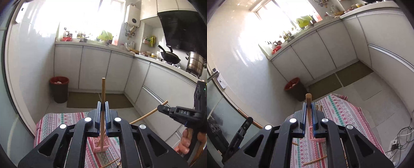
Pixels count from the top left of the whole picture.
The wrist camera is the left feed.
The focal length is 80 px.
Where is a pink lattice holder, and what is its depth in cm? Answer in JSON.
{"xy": [106, 148], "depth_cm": 29.8}
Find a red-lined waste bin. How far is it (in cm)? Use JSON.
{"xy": [59, 89], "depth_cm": 87.4}
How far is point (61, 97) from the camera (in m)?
0.94
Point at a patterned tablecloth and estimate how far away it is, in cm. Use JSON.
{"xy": [51, 120], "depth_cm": 42.9}
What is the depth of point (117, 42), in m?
1.57
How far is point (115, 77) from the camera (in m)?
1.31
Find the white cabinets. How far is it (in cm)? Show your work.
Pixel: (95, 68)
Endpoints: (80, 67), (106, 71)
Size in pixels = sqrt((106 - 80)^2 + (71 - 67)^2) = 26 px
Physical size: about 39.6 cm
Depth = focal length * physical size / size in pixels = 80 * 39.6 / 26 = 121.8 cm
